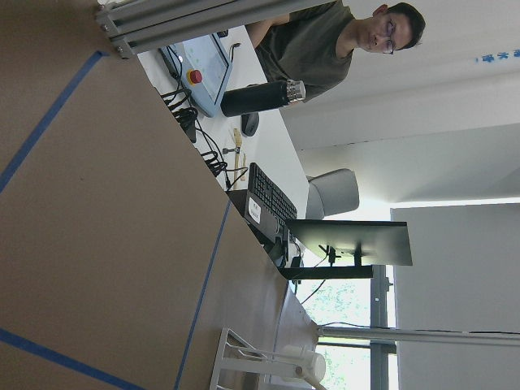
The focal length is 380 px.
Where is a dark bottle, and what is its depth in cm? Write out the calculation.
Pixel: (257, 97)
Edge pixels: (260, 84), (265, 110)
Span in pixels = √((265 - 260)² + (110 - 84)²) = 26 px
Physical span ≈ 6.7 cm
Distance from the camera = focal length · physical span / span in pixels = 380 · 6.7 / 26 = 97.9 cm
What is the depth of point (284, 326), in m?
1.071
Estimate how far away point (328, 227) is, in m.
1.019
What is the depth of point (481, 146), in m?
2.179
